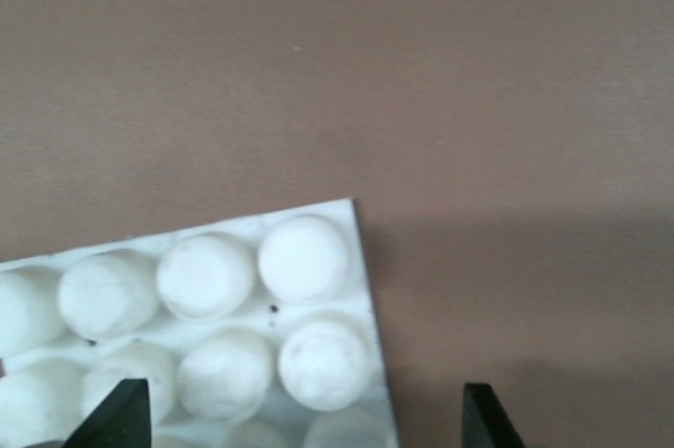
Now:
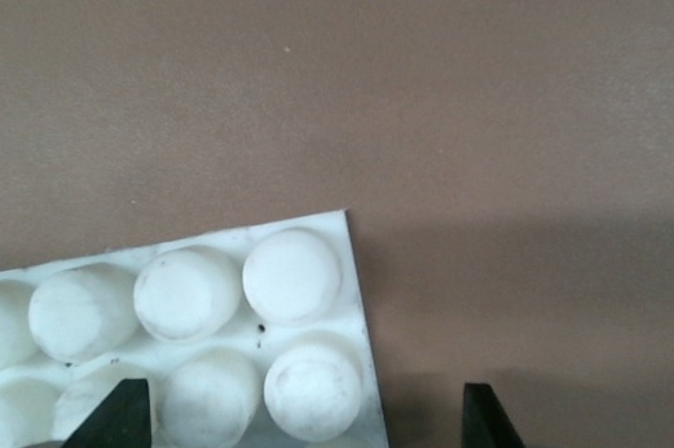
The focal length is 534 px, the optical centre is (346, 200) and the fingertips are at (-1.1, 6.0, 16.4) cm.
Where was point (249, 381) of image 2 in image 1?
[264, 357]
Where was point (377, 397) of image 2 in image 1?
[382, 371]
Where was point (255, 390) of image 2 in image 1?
[270, 365]
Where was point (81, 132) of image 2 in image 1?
[103, 127]
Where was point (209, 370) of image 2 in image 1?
[227, 346]
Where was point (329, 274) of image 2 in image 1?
[338, 257]
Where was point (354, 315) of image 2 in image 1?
[361, 295]
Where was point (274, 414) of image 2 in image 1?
[288, 386]
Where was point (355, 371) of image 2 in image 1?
[363, 347]
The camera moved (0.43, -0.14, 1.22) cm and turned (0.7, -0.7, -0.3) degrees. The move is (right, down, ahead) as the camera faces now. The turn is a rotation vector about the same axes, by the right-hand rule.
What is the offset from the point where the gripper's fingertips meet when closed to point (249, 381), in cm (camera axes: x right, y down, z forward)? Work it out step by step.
In image 1: (264, 357)
Lens distortion: small
Corrected for the turn = (264, 357) rotated by (-0.7, 0.7, 0.3) degrees = (270, 363)
Parallax in x = 270 - 249 = 21 px
Pixels from centre = 270 - 346 = -76 px
Depth = (focal length * move right - pixels from centre * move ahead) / parallax = (534 * 0.43 - (-76) * 1.22) / 21 = (229.62 - (-92.72)) / 21 = 322.34 / 21 = 15.3 cm
Right of the camera = (x - centre x) * depth / focal length = (249 - 346) * 15.3 / 534 = -2.8 cm
Down from the camera = (y - centre y) * depth / focal length = (381 - 200) * 15.3 / 534 = 5.2 cm
Offset = (right, down, depth) - fingertips = (-2.8, 5.2, 15.3) - (-1.1, 6.0, 16.4) = (-1.7, -0.8, -1.1) cm
Is that point where the fingertips would close? yes
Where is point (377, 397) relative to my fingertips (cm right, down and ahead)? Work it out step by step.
In image 1: (382, 371)
Lens distortion: small
Corrected for the turn = (382, 371) rotated by (-0.7, 0.7, 0.3) degrees = (388, 379)
Parallax in y = 379 - 397 = -18 px
Pixels from centre = 379 - 200 = 179 px
Depth = (focal length * move down - pixels from centre * move ahead) / parallax = (534 * (-0.14) - 179 * 1.22) / (-18) = (-74.76 - 218.38) / (-18) = -293.14 / (-18) = 16.3 cm
Right of the camera = (x - centre x) * depth / focal length = (377 - 346) * 16.3 / 534 = 0.9 cm
Down from the camera = (y - centre y) * depth / focal length = (397 - 200) * 16.3 / 534 = 6.0 cm
Offset = (right, down, depth) - fingertips = (0.9, 6.0, 16.3) - (-1.1, 6.0, 16.4) = (2.0, 0.0, -0.1) cm
Is that point where the fingertips would close? maybe
